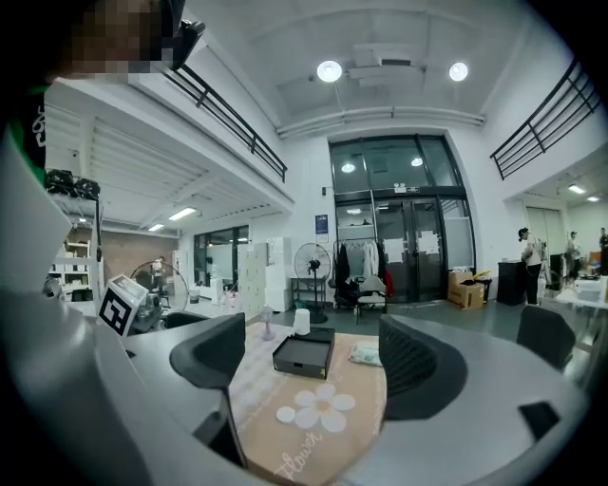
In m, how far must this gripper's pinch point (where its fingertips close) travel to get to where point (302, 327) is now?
0.605

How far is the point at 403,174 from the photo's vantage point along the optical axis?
317.6cm

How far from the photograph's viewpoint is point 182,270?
491.5 centimetres

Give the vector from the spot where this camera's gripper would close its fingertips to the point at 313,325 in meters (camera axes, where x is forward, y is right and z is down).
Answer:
(2.255, 0.109, 1.319)

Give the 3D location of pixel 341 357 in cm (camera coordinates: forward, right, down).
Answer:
(52.7, 14.4, 47.6)

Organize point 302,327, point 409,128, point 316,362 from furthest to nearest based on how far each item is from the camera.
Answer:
1. point 409,128
2. point 302,327
3. point 316,362

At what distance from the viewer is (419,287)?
2.875m

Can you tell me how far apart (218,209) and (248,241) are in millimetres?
1333

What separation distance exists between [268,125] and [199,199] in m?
2.666

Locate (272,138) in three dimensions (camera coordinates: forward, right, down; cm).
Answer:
(333.6, -98.9, -300.9)

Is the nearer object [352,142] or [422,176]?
[422,176]

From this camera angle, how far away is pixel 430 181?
2.910 metres

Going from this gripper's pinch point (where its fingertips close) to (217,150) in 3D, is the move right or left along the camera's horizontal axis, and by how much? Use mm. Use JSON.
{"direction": "left", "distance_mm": 1184}

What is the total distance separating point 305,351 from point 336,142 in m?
4.926

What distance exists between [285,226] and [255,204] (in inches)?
42.61

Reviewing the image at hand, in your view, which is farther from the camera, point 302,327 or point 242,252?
point 242,252

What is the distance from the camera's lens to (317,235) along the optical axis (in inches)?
133.68

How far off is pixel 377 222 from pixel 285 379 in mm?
3545

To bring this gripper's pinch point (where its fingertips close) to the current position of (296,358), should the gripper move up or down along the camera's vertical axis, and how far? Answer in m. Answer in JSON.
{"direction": "down", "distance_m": 0.366}

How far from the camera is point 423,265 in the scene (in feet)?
9.457

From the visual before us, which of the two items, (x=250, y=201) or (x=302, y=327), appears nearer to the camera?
(x=302, y=327)

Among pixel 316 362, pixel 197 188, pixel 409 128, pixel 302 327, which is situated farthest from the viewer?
pixel 409 128

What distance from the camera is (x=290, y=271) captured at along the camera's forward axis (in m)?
3.380

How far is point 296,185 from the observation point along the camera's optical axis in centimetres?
367.0

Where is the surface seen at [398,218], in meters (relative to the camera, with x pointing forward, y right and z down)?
(3.134, 2.194, -0.699)

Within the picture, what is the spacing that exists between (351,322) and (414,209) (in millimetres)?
3004

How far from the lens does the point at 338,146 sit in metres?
3.733
